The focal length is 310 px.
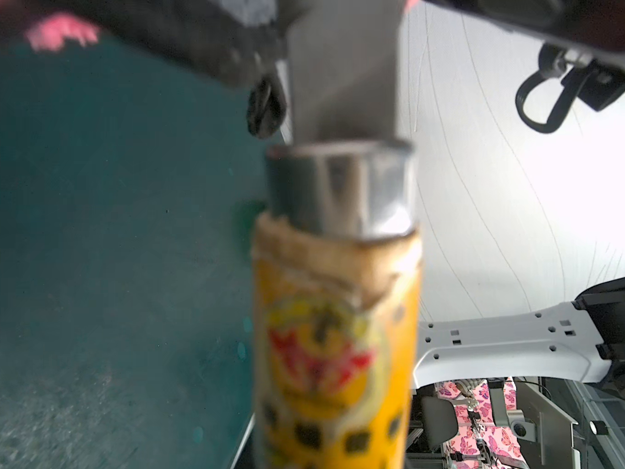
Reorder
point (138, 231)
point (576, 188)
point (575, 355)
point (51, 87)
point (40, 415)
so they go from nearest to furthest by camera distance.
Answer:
1. point (40, 415)
2. point (51, 87)
3. point (138, 231)
4. point (575, 355)
5. point (576, 188)

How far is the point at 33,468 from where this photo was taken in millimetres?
154

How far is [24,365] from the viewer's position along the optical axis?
6.25 inches

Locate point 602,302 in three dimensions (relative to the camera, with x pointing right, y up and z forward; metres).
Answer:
(0.274, -0.060, 0.281)

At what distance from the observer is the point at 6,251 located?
0.528 feet

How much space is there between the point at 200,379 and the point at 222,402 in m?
0.04

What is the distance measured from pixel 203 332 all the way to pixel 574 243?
64.6 cm

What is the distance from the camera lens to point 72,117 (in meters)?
0.20

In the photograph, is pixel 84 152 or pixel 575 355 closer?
pixel 84 152

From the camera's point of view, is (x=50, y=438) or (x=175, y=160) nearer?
(x=50, y=438)

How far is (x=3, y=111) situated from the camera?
17.1 cm

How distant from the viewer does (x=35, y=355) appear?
0.16 metres

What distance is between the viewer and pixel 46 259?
0.580 feet

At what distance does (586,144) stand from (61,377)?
2.282 ft

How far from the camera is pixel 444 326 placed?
32.5 centimetres

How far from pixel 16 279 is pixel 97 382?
71mm

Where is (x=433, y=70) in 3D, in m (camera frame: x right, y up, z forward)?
(0.196, 0.247, 0.493)
